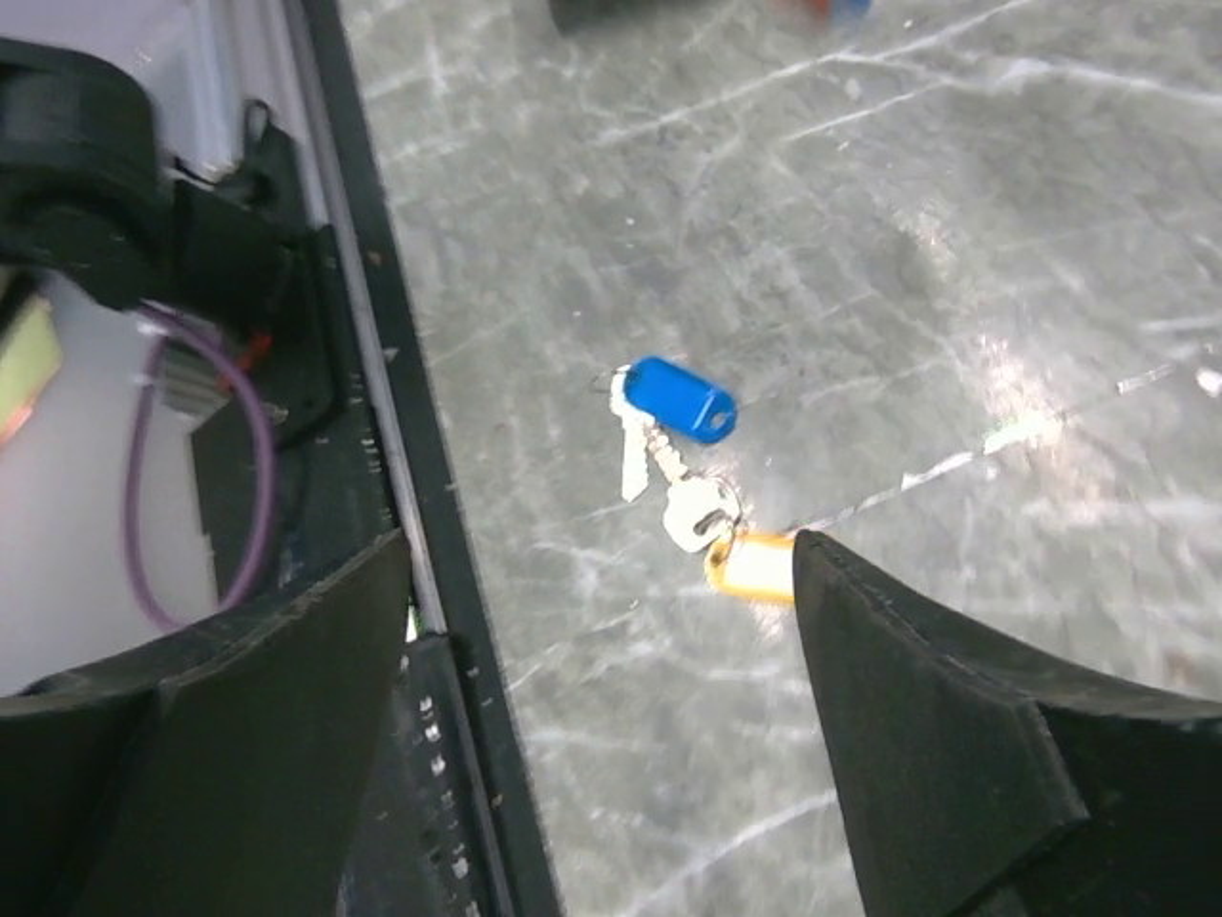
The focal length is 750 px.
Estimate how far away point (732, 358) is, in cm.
28.0
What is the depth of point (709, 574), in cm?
26.5
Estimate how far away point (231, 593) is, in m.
0.37
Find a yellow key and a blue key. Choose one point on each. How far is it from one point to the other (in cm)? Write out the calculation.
Yellow key: pixel (749, 564), depth ≈ 25.7 cm
Blue key: pixel (690, 405), depth ≈ 27.7 cm
Gap in the image plane ≈ 5.9 cm
Depth gap = 27.7 - 25.7 = 2.0 cm
Straight-line distance = sqrt(gap in the image plane^2 + depth gap^2) = sqrt(5.9^2 + 2.0^2) = 6.2 cm
